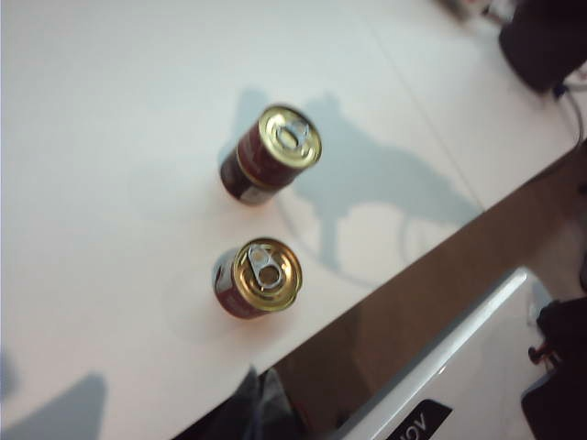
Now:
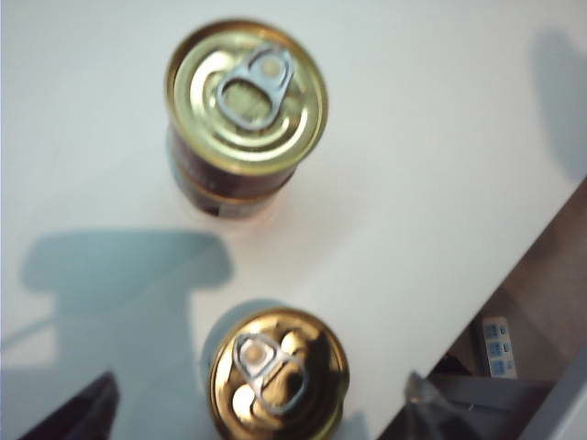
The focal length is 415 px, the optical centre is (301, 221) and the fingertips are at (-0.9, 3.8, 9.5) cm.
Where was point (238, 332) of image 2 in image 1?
[251, 244]
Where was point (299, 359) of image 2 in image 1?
[279, 268]
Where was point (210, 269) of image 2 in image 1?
[228, 225]
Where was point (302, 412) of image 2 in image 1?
[276, 292]
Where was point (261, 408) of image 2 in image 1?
[256, 283]
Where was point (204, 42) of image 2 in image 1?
[275, 110]
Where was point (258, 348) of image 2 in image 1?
[260, 255]
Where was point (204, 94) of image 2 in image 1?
[272, 129]
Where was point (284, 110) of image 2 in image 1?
[302, 146]
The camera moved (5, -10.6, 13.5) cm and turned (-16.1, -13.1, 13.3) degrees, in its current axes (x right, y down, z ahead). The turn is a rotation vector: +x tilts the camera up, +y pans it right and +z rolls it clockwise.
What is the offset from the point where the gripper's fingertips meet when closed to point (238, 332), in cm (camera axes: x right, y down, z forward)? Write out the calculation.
Same point in image 1: (251, 244)
Lens distortion: small
Without the rotation = (251, 244) rotated by (16.1, 13.1, -13.3) degrees = (339, 126)
Disparity in y = 126 − 332 = -206 px
Pixels from centre = 126 − 221 = -95 px
Depth = (focal length × move down − pixels from centre × move ahead) ÷ disparity = (415 × (-10.6) − (-95) × 13.5) ÷ (-206) = (-4399 − (-1282.5)) ÷ (-206) = -3116.5 ÷ (-206) = 15.1 cm
Right of the camera = (x − centre x) × depth ÷ focal length = (238 − 301) × 15.1 ÷ 415 = -2.3 cm
Down from the camera = (y − centre y) × depth ÷ focal length = (332 − 221) × 15.1 ÷ 415 = 4.0 cm
From the fingertips = (right, down, depth) − fingertips = (-2.3, 4.0, 15.1) − (-0.9, 3.8, 9.5) = (-1.4, 0.2, 5.6) cm
Between the fingers? no
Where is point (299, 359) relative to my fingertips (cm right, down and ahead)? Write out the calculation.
Same point in image 1: (279, 268)
Lens distortion: small
Without the rotation = (279, 268) rotated by (16.1, 13.1, -13.3) degrees = (373, 143)
Disparity in y = 143 − 359 = -216 px
Pixels from centre = 143 − 221 = -78 px
Depth = (focal length × move down − pixels from centre × move ahead) ÷ disparity = (415 × (-10.6) − (-78) × 13.5) ÷ (-216) = (-4399 − (-1053)) ÷ (-216) = -3346 ÷ (-216) = 15.5 cm
Right of the camera = (x − centre x) × depth ÷ focal length = (299 − 301) × 15.5 ÷ 415 = -0.1 cm
Down from the camera = (y − centre y) × depth ÷ focal length = (359 − 221) × 15.5 ÷ 415 = 5.2 cm
From the fingertips = (right, down, depth) − fingertips = (-0.1, 5.2, 15.5) − (-0.9, 3.8, 9.5) = (0.8, 1.4, 6.0) cm
Between the fingers? no
